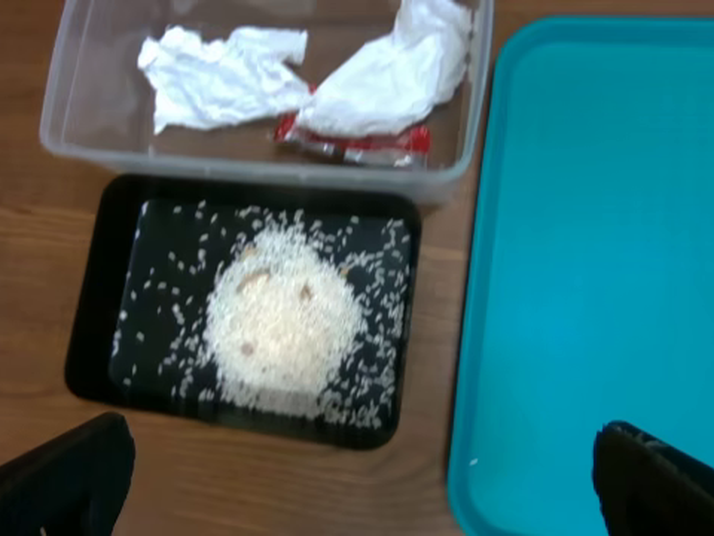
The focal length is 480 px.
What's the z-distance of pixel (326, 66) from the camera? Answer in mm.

434 mm

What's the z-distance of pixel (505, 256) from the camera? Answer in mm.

376 mm

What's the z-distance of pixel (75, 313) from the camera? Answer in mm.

443 mm

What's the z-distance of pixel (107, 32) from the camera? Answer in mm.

408 mm

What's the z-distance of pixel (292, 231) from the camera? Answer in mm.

412 mm

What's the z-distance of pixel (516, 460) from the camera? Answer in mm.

350 mm

